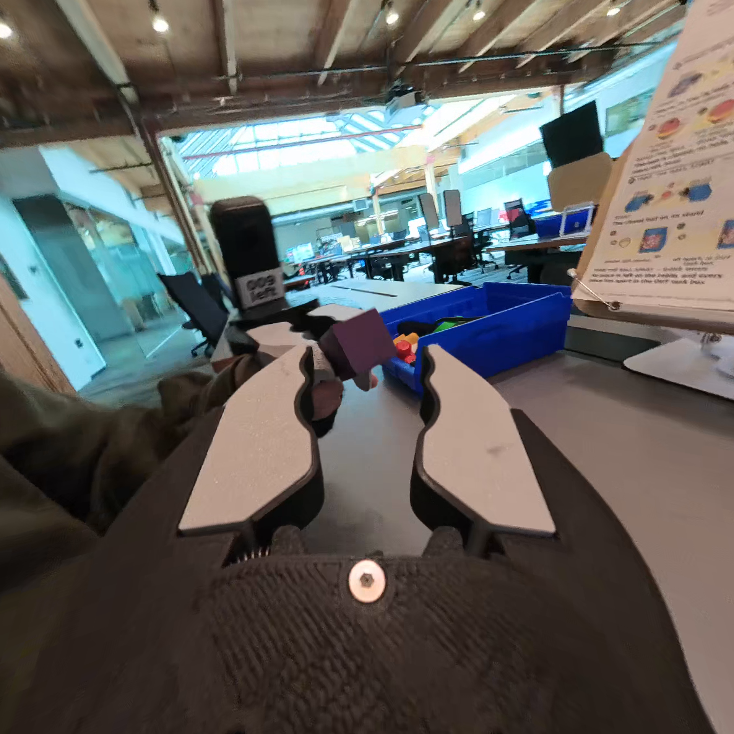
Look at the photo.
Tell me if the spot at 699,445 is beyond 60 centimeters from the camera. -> no
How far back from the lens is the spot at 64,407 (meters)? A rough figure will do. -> around 0.32 meters
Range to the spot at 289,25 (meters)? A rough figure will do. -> around 3.63 meters
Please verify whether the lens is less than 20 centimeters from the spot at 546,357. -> no
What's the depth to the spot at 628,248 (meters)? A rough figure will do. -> around 0.36 meters
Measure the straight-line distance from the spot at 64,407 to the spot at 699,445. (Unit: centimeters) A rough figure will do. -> around 63 centimeters
